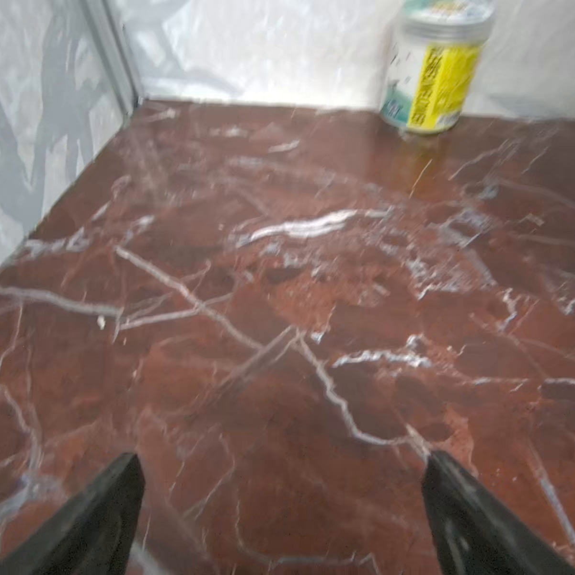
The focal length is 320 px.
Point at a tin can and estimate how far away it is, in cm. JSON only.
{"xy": [441, 32], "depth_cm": 27.0}
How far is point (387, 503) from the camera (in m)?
0.146
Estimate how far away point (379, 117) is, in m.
0.350
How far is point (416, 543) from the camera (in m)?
0.138
